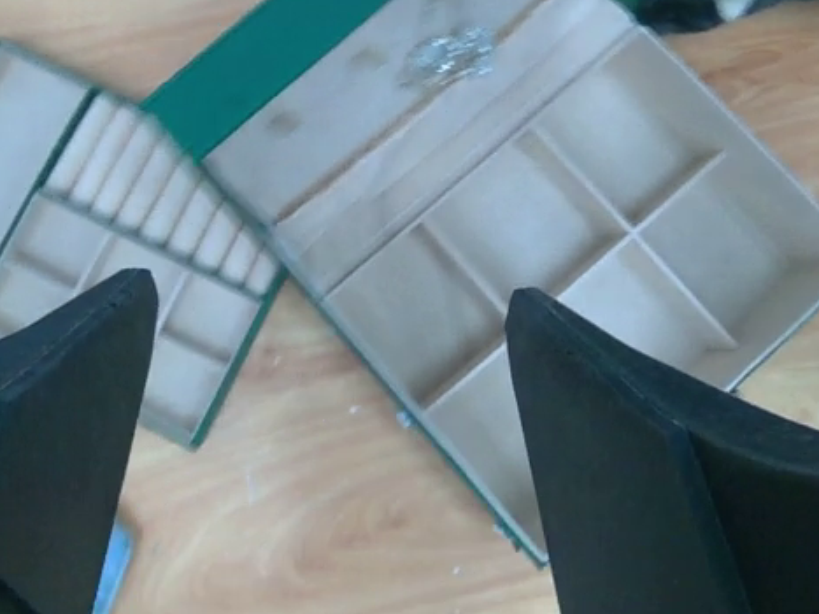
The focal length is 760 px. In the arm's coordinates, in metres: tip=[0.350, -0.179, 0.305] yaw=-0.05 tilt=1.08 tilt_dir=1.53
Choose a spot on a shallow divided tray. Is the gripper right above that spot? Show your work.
Shallow divided tray: at (86, 230)
Spot straight below the gripper: (340, 337)
Gap right in the picture: about -0.151 m
Gap up in the picture: about 0.062 m
Picture right, in the arm's axes = (cos(yaw), sin(yaw)) = (cos(-0.05), sin(-0.05)) = (0.999, -0.050)
Picture up, in the arm's axes = (-sin(yaw), cos(yaw)) = (0.050, 0.999)
Move = gap right * picture right + gap up * picture up = -0.151 * (0.999, -0.050) + 0.062 * (0.050, 0.999) = (-0.148, 0.069) m
Target = tip + move = (0.350, -0.179) + (-0.148, 0.069) = (0.202, -0.110) m
Distance to move = sqrt((-0.148)^2 + 0.069^2) = 0.163 m
Lined up (within 0.02 m)? 0.163 >= 0.02, so no
